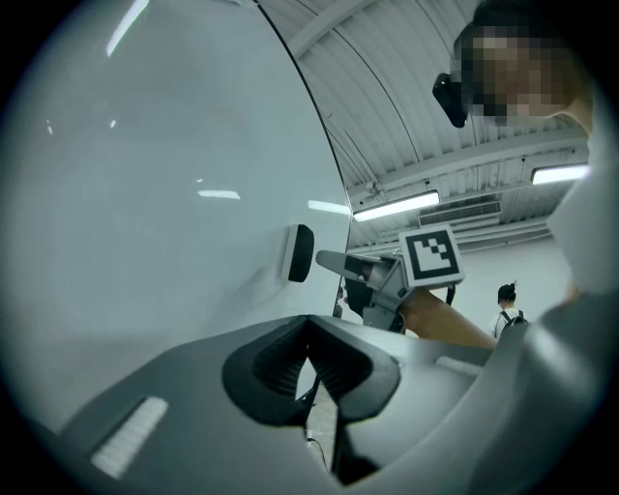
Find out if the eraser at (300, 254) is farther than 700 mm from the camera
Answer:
No
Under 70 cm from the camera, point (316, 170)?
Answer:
Yes
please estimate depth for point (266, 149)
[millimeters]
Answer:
201 mm
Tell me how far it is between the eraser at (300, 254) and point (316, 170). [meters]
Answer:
0.239 m
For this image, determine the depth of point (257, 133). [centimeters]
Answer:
18.0 cm
